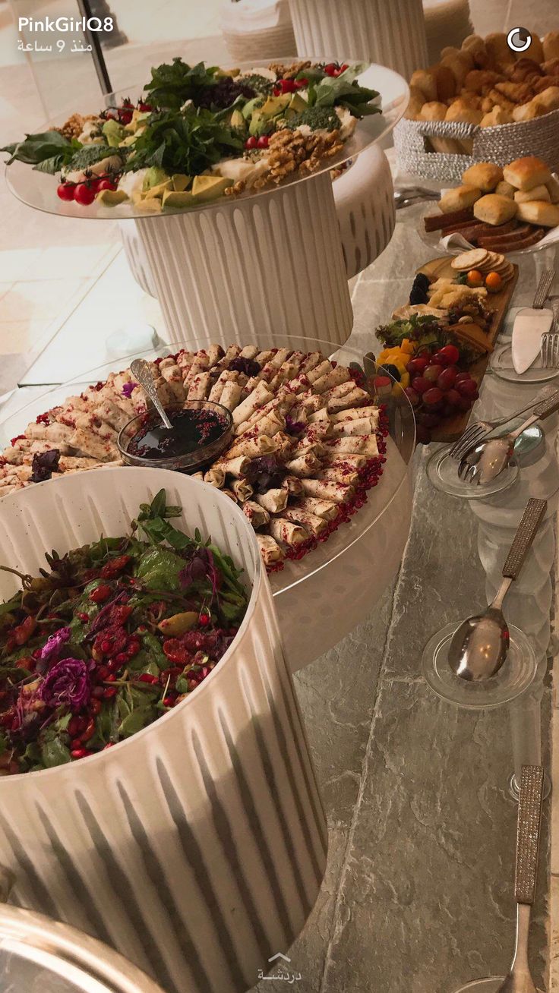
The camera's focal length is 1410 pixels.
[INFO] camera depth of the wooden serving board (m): 1.97
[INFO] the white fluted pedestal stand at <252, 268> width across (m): 0.28
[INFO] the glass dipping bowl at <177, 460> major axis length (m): 0.13
